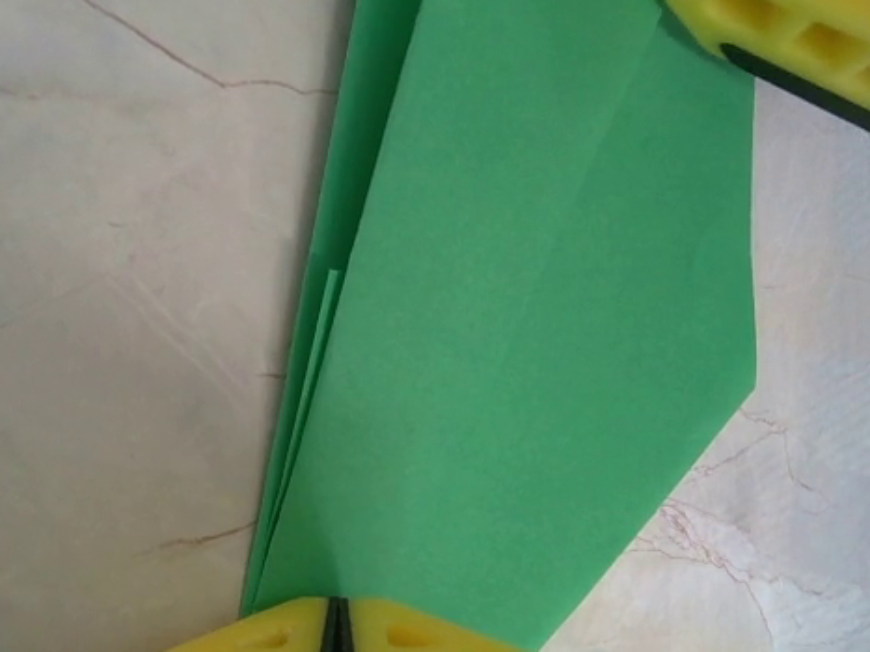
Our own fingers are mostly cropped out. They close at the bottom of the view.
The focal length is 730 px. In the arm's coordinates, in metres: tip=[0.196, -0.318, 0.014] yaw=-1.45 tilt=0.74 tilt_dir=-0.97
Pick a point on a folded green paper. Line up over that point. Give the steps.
Folded green paper: pixel (544, 339)
Going straight down, the gripper lands at: (324, 630)
Offset right in the picture ≈ 0.041 m
Offset up in the picture ≈ 0.035 m
Picture right, in the arm's axes = (cos(yaw), sin(yaw)) = (cos(-1.45), sin(-1.45)) = (0.121, -0.993)
Picture up, in the arm's axes = (-sin(yaw), cos(yaw)) = (0.993, 0.121)
Move = offset right · picture right + offset up · picture up = 0.041 · (0.121, -0.993) + 0.035 · (0.993, 0.121) = (0.040, -0.036) m
Goal = tip + move = (0.196, -0.318) + (0.040, -0.036) = (0.236, -0.354) m
Length of the move = √(0.040² + (-0.036)²) = 0.054 m
Lined up before the move (within 0.02 m)? 0.054 ≥ 0.02, so no
